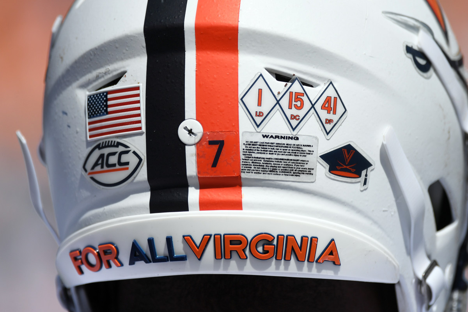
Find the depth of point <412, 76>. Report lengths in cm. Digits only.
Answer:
36.2
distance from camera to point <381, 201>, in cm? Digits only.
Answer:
34.8
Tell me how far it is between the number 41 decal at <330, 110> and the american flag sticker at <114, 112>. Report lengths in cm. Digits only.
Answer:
11.3
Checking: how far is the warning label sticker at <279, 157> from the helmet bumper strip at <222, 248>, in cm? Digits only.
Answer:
5.4
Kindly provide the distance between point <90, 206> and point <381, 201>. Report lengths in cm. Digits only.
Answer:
15.6
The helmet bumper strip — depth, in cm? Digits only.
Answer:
32.9
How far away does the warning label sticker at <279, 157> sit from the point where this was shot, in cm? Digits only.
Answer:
33.5
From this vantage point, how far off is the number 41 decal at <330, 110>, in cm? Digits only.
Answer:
34.0
